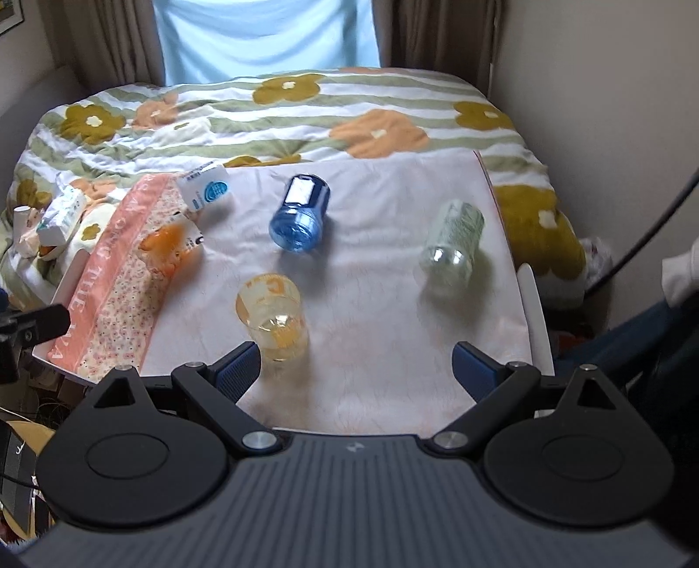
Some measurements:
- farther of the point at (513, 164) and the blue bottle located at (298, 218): The point at (513, 164).
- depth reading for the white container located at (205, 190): 43 cm.
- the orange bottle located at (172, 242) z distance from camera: 36 cm.
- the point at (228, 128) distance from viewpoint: 94 cm.
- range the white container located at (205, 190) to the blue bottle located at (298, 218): 17 cm.
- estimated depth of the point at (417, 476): 5 cm.
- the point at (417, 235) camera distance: 42 cm.
